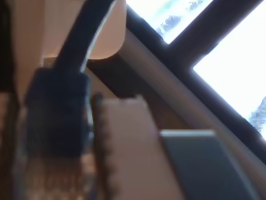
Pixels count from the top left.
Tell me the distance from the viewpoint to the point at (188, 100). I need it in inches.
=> Its depth is about 103.4 in.
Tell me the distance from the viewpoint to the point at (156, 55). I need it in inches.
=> Its depth is about 103.9 in.
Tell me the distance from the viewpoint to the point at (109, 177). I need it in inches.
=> Its depth is about 3.6 in.
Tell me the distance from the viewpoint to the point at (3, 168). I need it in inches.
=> Its depth is about 3.6 in.
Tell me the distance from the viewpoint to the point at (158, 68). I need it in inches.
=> Its depth is about 102.5 in.
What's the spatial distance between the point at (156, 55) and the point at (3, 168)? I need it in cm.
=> roughly 255.9 cm
